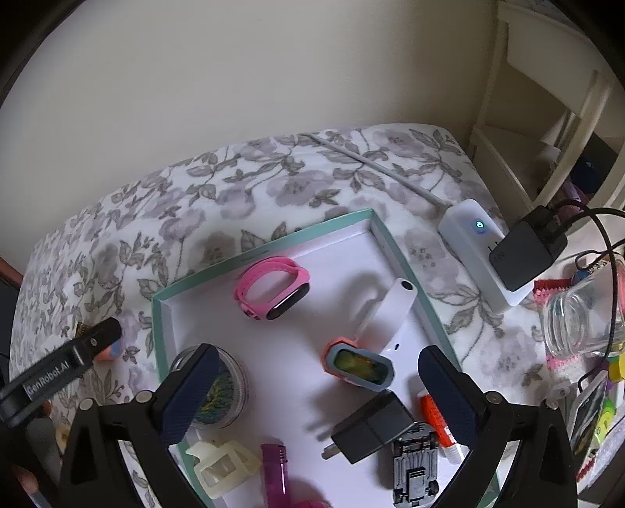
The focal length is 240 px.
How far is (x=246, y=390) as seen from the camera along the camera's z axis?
0.166m

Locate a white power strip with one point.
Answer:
[477, 250]

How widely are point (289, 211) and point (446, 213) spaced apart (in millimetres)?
164

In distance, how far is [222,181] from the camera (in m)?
0.291

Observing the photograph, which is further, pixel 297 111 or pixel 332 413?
pixel 297 111

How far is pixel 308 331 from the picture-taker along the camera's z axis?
0.195 metres

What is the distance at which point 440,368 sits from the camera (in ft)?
0.270

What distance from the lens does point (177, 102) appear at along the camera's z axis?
25.2 cm

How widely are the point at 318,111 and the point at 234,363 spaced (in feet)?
1.160

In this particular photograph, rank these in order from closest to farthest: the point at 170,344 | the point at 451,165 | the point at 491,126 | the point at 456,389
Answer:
1. the point at 456,389
2. the point at 170,344
3. the point at 451,165
4. the point at 491,126

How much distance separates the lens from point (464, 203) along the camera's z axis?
0.668 ft

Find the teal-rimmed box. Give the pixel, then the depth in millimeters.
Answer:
(332, 273), 216 millimeters

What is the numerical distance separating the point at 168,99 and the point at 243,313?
34.8 centimetres

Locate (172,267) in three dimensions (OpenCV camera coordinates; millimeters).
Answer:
(-166, -9, 242)

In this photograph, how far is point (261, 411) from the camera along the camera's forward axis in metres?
0.170

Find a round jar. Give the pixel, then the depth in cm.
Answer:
(223, 391), 15.1 cm

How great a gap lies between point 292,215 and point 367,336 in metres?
0.157

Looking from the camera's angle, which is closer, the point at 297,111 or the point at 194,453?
the point at 194,453

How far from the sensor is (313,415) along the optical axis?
165 mm

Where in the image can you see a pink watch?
[274,289]

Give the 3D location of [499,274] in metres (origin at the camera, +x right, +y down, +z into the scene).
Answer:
(0.161, -0.001, 0.168)

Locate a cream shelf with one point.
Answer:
(550, 64)

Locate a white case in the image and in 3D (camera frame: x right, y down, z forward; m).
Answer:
(391, 317), at (0.048, 0.027, 0.149)
